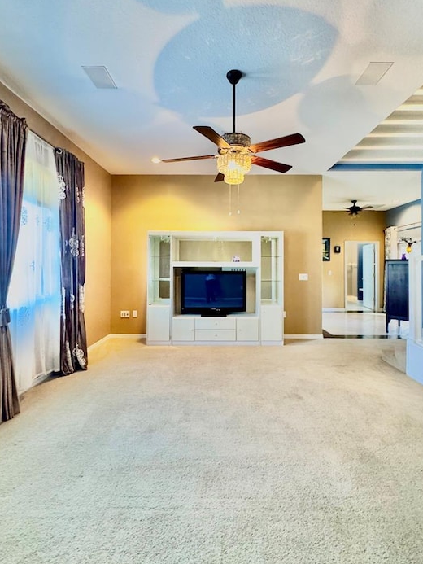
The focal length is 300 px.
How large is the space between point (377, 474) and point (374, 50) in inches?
114

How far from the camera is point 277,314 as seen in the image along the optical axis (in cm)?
494

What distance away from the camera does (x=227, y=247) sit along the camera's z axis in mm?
5366

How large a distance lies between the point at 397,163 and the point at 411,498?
5.10m

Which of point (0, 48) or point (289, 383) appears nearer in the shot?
point (0, 48)

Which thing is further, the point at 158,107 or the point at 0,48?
the point at 158,107

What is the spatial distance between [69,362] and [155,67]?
3289mm

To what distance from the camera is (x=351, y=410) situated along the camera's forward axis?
2.67 meters

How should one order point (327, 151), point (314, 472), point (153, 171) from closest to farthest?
1. point (314, 472)
2. point (327, 151)
3. point (153, 171)

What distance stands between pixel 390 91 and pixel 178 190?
3.54 meters

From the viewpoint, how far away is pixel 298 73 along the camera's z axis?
2.34m

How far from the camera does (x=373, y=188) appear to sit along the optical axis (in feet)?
20.7

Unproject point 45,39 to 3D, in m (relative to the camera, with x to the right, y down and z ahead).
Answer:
(-1.18, -1.73, 2.04)

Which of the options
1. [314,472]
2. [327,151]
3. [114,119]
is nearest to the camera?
[314,472]

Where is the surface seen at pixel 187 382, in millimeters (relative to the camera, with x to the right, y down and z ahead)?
(-260, 1105, 3404)

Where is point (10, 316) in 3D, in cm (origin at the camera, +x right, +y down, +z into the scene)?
(-181, 30, 277)

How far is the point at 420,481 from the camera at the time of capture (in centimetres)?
180

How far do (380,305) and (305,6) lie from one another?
8.84 meters

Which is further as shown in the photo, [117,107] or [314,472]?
[117,107]

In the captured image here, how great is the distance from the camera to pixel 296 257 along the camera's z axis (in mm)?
5348

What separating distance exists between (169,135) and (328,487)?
374cm

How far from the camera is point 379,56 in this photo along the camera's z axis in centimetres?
210

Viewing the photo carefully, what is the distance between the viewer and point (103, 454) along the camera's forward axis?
2.12 metres
